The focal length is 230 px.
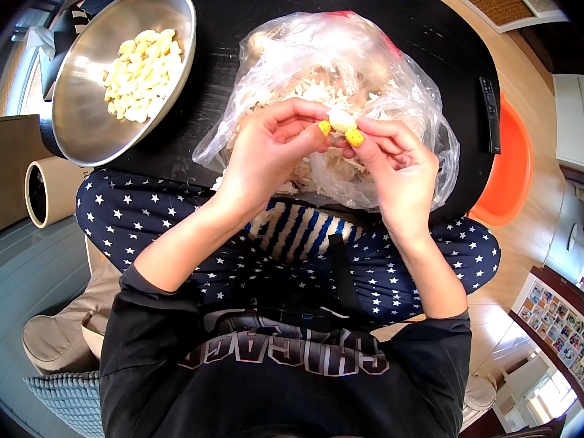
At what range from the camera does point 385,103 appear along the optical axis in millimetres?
200

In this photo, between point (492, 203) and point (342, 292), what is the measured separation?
0.552m

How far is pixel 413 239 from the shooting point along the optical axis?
7.14 inches

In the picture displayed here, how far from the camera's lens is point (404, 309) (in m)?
0.338

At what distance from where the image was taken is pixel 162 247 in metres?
0.211

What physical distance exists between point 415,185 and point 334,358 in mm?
204

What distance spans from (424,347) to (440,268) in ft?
0.370

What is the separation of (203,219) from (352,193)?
16.2cm

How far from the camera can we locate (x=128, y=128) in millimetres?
249

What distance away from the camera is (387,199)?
172mm

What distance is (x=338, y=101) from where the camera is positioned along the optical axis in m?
0.220

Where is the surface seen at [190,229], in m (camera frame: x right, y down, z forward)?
(-0.094, 0.009, 0.193)

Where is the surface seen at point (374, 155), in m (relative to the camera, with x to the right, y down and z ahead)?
(0.065, -0.051, 0.164)

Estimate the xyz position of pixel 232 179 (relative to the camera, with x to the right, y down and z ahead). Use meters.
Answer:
(-0.047, -0.032, 0.173)

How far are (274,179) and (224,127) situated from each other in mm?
65

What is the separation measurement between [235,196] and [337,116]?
10.2 cm

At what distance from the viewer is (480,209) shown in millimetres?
451

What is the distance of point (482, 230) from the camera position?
0.916ft
